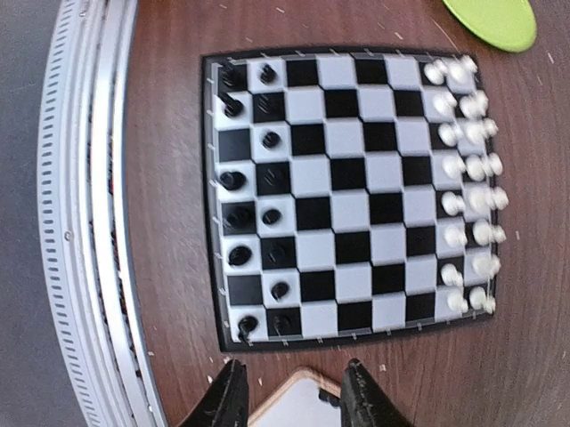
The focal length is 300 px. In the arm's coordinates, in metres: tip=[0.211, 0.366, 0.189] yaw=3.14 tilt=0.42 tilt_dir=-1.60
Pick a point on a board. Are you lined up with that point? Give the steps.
Board: pixel (329, 178)
Where the gripper would land: (291, 275)
Error right in the picture ≈ 0.034 m
Error up in the picture ≈ 0.082 m
Picture right, in the arm's axes = (cos(yaw), sin(yaw)) = (cos(3.14), sin(3.14)) = (-1.000, 0.002)
Picture up, in the arm's axes = (-sin(yaw), cos(yaw)) = (-0.002, -1.000)
Move = error right * picture right + error up * picture up = 0.034 * (-1.000, 0.002) + 0.082 * (-0.002, -1.000) = (-0.034, -0.082) m
Goal = tip + move = (0.211, 0.366) + (-0.034, -0.082) = (0.177, 0.284) m
Distance to move = sqrt((-0.034)^2 + (-0.082)^2) = 0.089 m
Lined up (within 0.02 m)? 0.089 >= 0.02, so no
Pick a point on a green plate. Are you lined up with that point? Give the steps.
Green plate: pixel (505, 22)
Where the gripper would land: (291, 275)
Error right in the picture ≈ 0.271 m
Error up in the picture ≈ 0.281 m
Picture right, in the arm's axes = (cos(yaw), sin(yaw)) = (cos(3.14), sin(3.14)) = (-1.000, 0.002)
Picture up, in the arm's axes = (-sin(yaw), cos(yaw)) = (-0.002, -1.000)
Move = error right * picture right + error up * picture up = 0.271 * (-1.000, 0.002) + 0.281 * (-0.002, -1.000) = (-0.272, -0.280) m
Goal = tip + move = (0.211, 0.366) + (-0.272, -0.280) = (-0.061, 0.086) m
Distance to move = sqrt((-0.272)^2 + (-0.280)^2) = 0.390 m
Lined up (within 0.02 m)? 0.390 >= 0.02, so no
